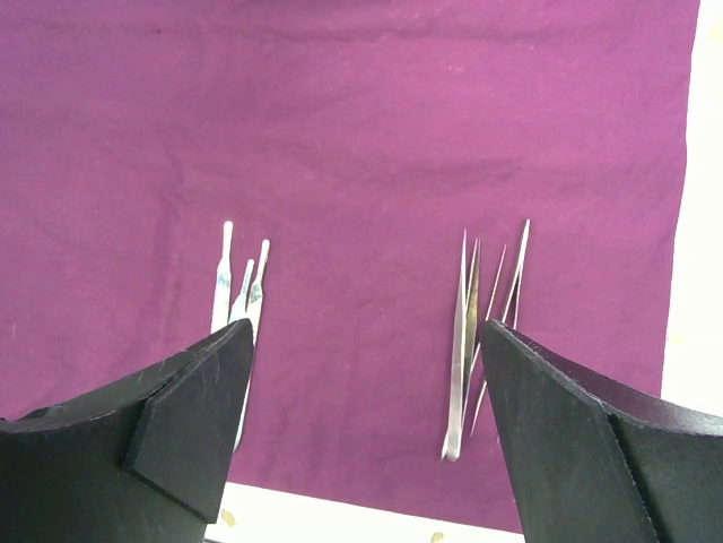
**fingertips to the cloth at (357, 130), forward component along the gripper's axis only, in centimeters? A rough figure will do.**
Around 17 cm forward.

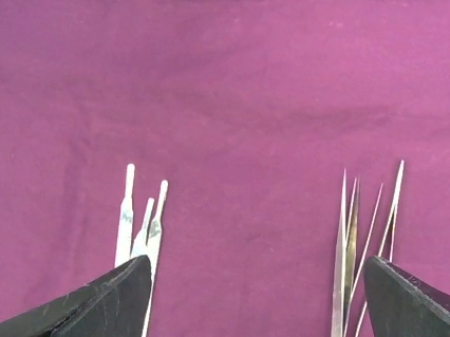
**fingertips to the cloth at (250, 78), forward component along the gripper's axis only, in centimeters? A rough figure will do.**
Around 18 cm forward.

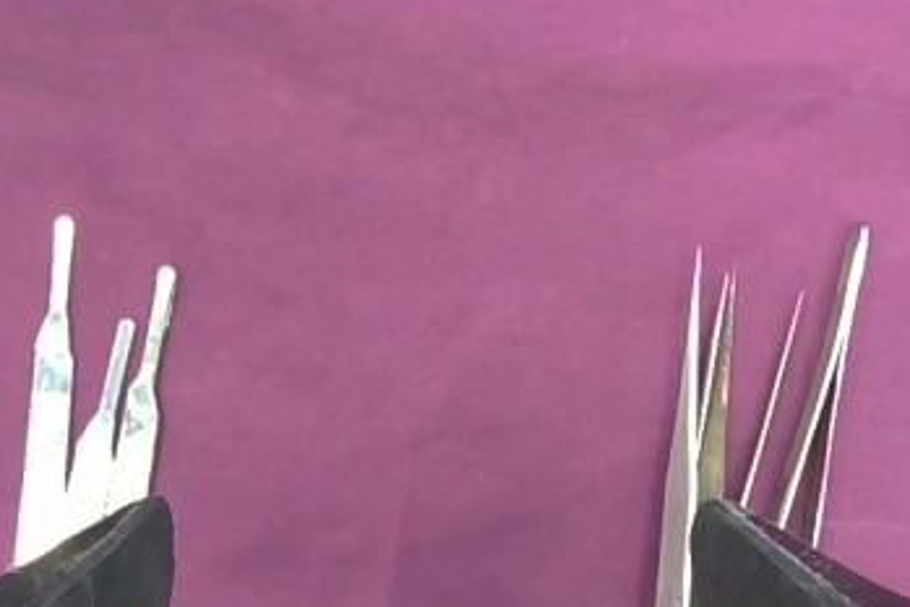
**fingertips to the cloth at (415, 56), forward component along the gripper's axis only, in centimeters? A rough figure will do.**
Around 13 cm forward.

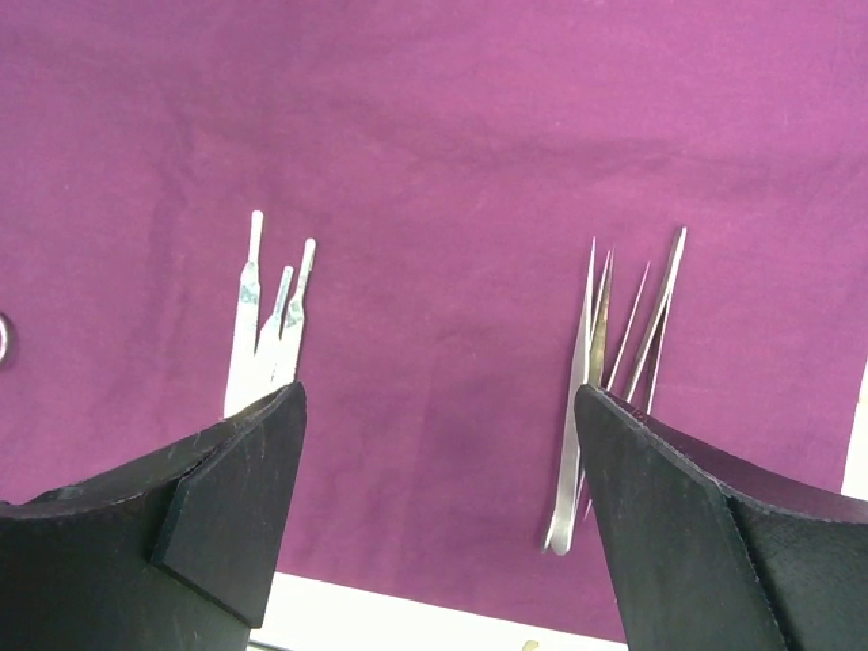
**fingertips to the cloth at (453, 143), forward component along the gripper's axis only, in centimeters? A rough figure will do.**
Around 13 cm forward.

